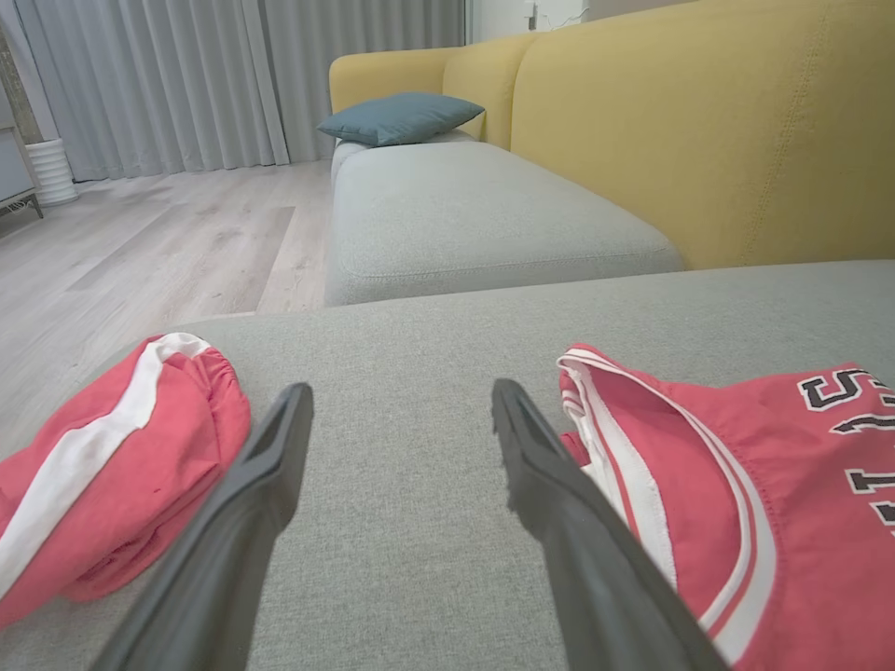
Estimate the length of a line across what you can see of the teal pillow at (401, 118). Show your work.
Actual span: about 65.5 cm
Edge pixels: (318, 126), (483, 111)
Span in pixels = sqrt((483 - 318)^2 + (126 - 111)^2) = 166 px
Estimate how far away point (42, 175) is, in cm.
267.2
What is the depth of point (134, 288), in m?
1.556
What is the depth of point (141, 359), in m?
0.334
